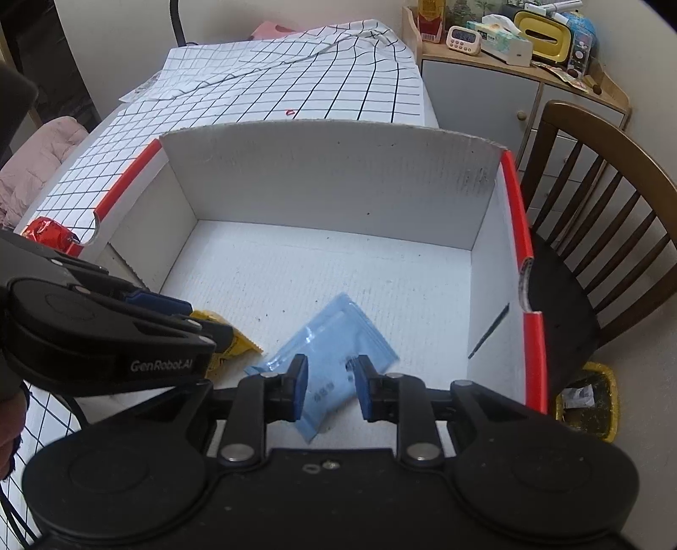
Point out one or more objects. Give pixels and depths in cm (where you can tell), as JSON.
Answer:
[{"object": "wooden chair", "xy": [601, 202]}, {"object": "pale blue packet", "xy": [334, 337], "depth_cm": 20.8}]

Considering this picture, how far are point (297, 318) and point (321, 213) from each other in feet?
0.302

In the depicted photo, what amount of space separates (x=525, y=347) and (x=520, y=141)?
29.66 inches

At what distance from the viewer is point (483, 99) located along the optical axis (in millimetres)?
556

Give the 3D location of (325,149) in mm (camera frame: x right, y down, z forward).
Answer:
(-5, -99, 210)

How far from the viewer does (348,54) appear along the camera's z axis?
550mm

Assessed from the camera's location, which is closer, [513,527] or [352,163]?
[513,527]

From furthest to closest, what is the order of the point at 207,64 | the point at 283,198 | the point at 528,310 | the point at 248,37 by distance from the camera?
1. the point at 248,37
2. the point at 207,64
3. the point at 283,198
4. the point at 528,310

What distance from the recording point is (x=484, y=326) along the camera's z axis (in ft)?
0.597

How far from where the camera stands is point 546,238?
66.3cm

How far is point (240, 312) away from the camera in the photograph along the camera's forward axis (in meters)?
0.245

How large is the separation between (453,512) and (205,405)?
0.068 metres

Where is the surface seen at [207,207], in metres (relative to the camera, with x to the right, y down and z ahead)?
(-0.122, -0.079, 0.285)

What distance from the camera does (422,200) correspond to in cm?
22.5

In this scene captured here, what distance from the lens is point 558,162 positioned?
0.563m

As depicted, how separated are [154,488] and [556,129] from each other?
2.425 ft

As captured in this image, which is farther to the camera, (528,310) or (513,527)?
(528,310)

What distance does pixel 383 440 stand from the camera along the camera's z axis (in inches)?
7.33
